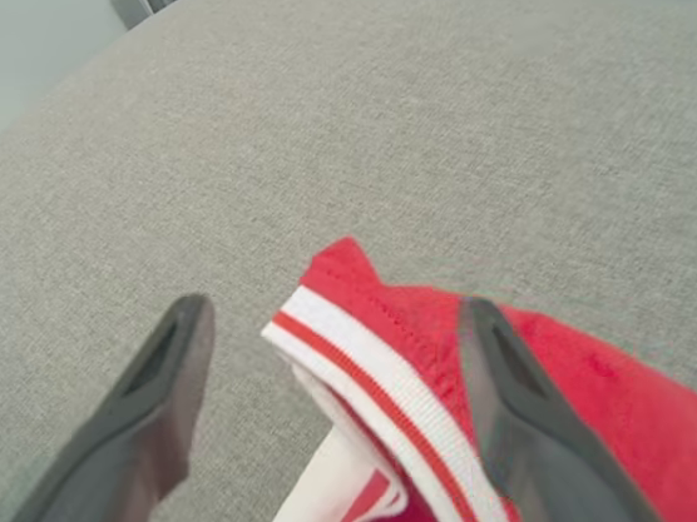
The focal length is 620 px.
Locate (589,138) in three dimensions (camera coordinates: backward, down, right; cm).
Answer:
(-26.7, -5.1, 10.1)

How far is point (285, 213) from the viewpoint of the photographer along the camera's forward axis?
29.1 cm

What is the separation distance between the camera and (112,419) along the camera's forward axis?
0.254ft

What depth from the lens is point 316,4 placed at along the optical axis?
437 millimetres

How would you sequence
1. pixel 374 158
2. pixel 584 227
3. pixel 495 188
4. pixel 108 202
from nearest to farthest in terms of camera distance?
1. pixel 584 227
2. pixel 495 188
3. pixel 374 158
4. pixel 108 202

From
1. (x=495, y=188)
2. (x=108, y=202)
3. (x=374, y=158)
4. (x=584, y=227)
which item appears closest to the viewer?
(x=584, y=227)

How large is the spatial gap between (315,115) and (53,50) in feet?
2.54

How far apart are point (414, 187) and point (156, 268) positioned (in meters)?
0.13

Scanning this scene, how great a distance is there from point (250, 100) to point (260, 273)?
5.54 inches

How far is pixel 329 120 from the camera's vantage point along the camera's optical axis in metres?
0.33

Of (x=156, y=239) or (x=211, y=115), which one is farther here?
(x=211, y=115)

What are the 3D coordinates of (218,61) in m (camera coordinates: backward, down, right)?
(-0.417, -0.135, -0.088)

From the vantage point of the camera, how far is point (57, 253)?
1.089ft

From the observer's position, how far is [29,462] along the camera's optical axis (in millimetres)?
251

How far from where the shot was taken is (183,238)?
11.90 inches

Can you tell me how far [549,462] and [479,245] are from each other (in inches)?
6.78

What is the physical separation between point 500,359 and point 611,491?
0.99 inches

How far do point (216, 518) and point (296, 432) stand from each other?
0.04 meters

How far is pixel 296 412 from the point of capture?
221mm

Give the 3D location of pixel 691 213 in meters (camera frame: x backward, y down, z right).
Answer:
(-0.228, -0.017, 0.122)

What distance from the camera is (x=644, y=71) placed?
0.953ft

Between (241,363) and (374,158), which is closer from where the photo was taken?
(241,363)

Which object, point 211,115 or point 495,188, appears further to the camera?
point 211,115
